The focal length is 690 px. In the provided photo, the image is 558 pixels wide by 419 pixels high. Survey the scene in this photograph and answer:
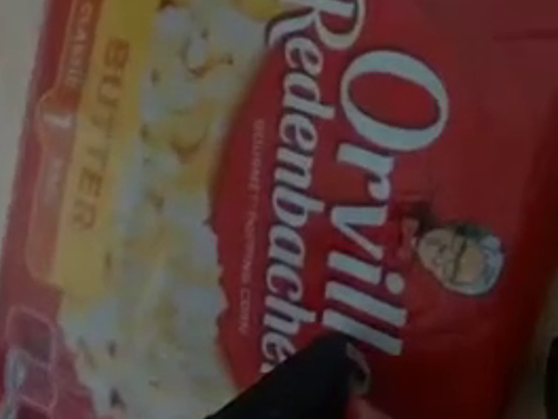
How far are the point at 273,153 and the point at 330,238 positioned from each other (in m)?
0.017

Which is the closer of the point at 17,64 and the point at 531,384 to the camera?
the point at 531,384

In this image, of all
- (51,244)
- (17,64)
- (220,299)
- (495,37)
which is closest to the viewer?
(495,37)

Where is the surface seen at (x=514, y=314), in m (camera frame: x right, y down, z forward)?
(0.035, 0.015, 0.097)

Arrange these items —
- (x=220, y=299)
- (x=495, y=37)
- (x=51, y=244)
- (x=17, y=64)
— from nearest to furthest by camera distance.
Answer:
(x=495, y=37) < (x=220, y=299) < (x=51, y=244) < (x=17, y=64)

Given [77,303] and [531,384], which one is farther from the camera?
[77,303]

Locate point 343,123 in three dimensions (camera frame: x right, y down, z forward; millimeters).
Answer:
(10, -13, 107)

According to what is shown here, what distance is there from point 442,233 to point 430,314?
12 mm

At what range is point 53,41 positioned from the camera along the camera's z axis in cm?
13.9

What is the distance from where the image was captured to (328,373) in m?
0.089

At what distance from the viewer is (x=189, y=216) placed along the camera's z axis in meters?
0.122

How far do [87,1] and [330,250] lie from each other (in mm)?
66

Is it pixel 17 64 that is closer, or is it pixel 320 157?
pixel 320 157

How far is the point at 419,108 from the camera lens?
0.332ft

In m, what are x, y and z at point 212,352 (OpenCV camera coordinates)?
(-0.011, 0.025, 0.120)

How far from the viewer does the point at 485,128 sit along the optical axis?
0.097m

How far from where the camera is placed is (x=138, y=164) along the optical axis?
12.8 centimetres

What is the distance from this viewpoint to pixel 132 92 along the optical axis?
0.421 feet

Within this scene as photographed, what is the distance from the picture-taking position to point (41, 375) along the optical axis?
140 millimetres

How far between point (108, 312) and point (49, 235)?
20 mm

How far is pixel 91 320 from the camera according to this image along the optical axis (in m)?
0.134

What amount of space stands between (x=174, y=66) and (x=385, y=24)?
0.039 meters
